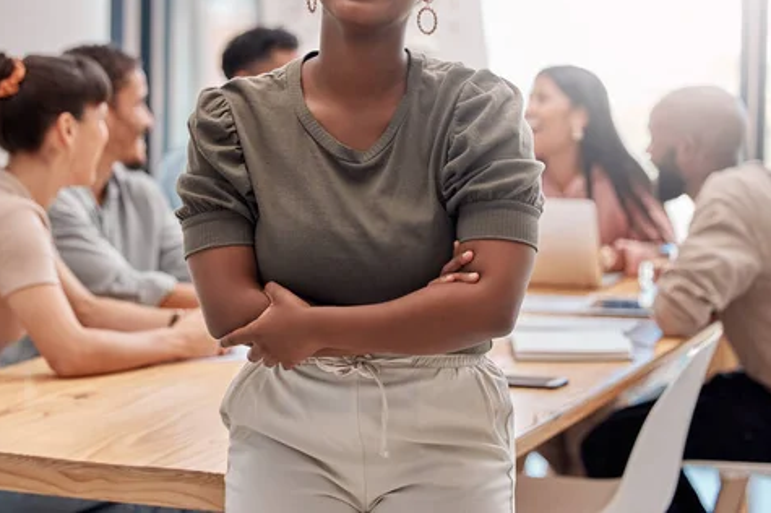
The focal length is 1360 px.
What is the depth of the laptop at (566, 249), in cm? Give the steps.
Opposite edges: (566, 198), (566, 289)
True span: about 26.9 cm
Span in the image = 289 - 198 = 91 px
Depth = focal length * true span / span in the image = 1360 * 26.9 / 91 = 402.0 cm
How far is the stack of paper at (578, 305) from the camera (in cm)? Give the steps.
Opposite edges: (522, 303), (647, 309)
True span: about 32.8 cm
Span in the image = sqrt((647 - 522)^2 + (309 - 303)^2) = 125 px
Depth = focal length * true span / span in the image = 1360 * 32.8 / 125 = 356.9 cm
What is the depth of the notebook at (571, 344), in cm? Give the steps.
Opposite edges: (511, 345), (632, 345)
True span: about 25.4 cm
Span in the image = 632 - 511 = 121 px
Depth = focal length * true span / span in the image = 1360 * 25.4 / 121 = 285.5 cm
